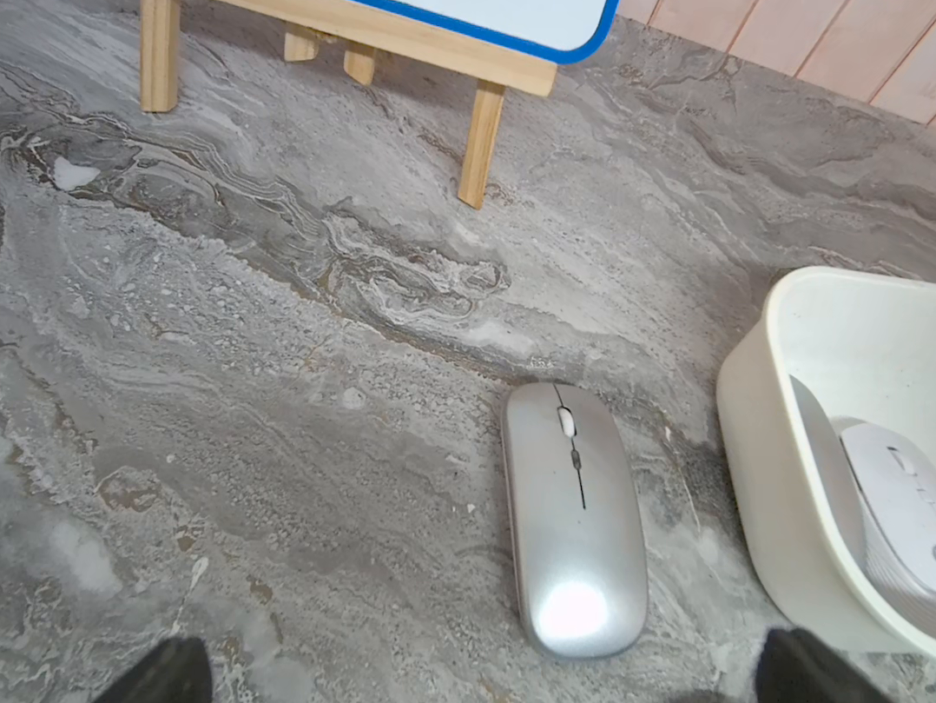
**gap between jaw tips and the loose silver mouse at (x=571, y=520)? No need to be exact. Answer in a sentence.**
The loose silver mouse at (x=571, y=520) is located 6 inches from the end effector's fingertips.

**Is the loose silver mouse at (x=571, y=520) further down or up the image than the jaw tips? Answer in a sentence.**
The loose silver mouse at (x=571, y=520) is further up in the image.

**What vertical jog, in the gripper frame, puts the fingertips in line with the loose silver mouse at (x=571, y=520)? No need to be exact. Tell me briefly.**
Shift 3 inches down.

